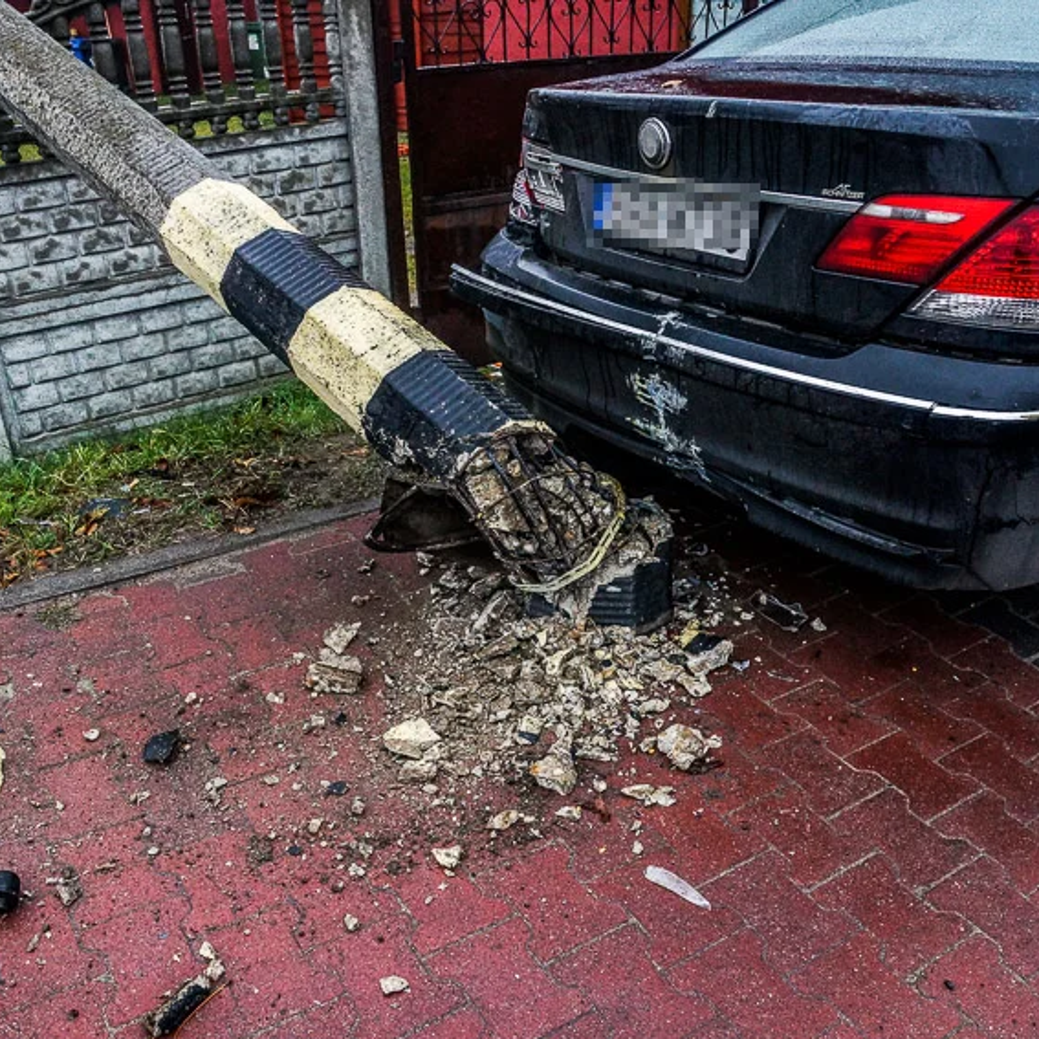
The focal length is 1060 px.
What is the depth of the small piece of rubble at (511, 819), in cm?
251.2
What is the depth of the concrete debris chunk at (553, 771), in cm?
260.5
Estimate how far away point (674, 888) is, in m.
2.357
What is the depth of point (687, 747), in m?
2.712
